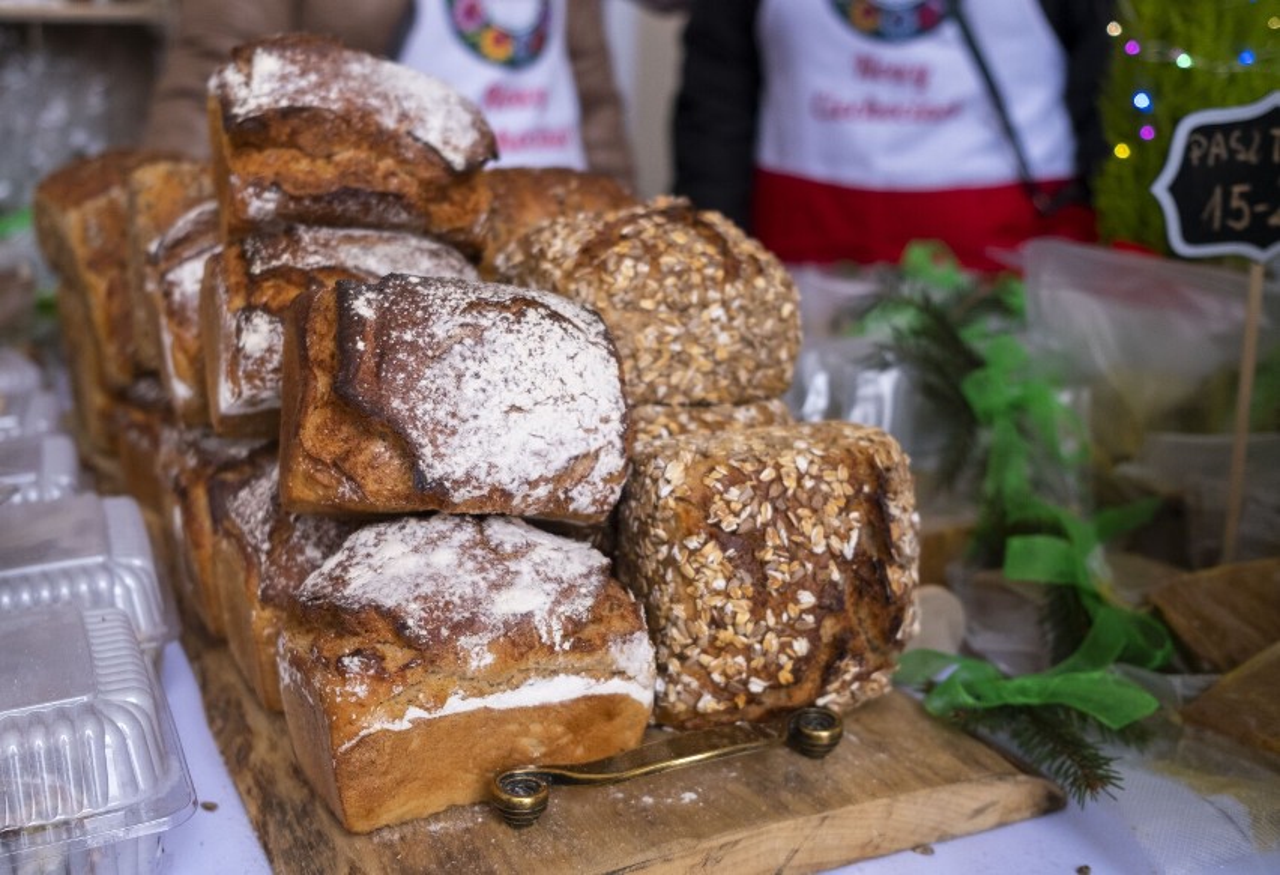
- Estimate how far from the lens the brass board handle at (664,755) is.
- 83 cm.
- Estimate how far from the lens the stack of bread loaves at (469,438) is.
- 79 cm.
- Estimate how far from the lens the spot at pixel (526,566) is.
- 81 cm.
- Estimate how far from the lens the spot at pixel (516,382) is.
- 80 cm.
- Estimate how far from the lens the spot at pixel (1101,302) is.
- 110 cm.
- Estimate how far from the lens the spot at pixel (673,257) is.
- 90 cm.
